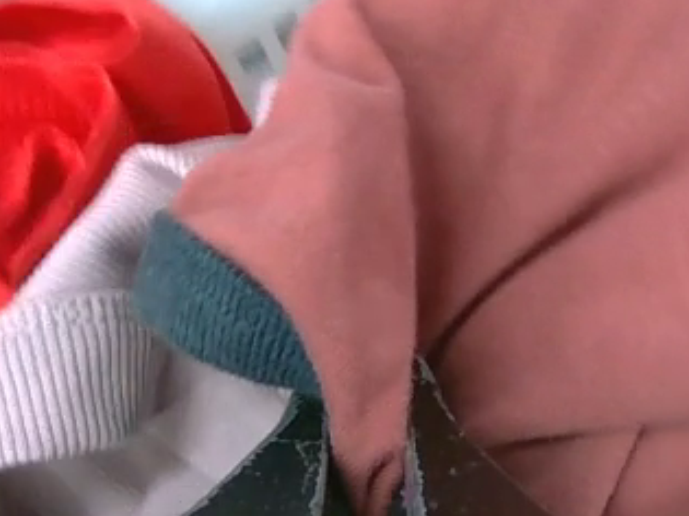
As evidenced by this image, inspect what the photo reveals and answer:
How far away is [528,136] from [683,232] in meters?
0.029

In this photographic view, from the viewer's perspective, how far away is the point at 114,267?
13.7cm

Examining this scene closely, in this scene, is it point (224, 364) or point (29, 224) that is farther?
point (29, 224)

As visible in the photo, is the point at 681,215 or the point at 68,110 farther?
the point at 68,110

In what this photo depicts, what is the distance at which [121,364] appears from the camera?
13.3 cm

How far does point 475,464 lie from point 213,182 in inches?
2.12

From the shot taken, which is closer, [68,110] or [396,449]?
[396,449]

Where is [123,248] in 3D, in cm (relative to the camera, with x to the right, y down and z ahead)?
(-3.5, -0.2, 13.9)

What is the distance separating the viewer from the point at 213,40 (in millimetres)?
184

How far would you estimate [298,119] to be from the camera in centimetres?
12.4

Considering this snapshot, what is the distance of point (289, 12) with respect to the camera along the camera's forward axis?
0.188 meters

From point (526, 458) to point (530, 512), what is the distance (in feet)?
0.164

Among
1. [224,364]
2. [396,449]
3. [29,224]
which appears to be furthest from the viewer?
[29,224]

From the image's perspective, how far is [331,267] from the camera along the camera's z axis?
0.366 ft

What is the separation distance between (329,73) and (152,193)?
3.6 centimetres

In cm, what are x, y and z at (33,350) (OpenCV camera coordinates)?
(-4.6, 1.4, 13.0)

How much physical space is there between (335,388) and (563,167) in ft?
0.183

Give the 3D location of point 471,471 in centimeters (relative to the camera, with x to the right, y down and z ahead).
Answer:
(1.4, 2.3, 9.3)

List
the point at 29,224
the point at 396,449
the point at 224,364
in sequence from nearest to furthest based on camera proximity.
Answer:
the point at 396,449, the point at 224,364, the point at 29,224

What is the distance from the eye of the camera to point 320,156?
0.390 feet

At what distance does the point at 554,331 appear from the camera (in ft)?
0.430

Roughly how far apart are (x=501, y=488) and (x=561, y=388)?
44 mm

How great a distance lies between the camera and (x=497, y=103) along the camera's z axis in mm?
136
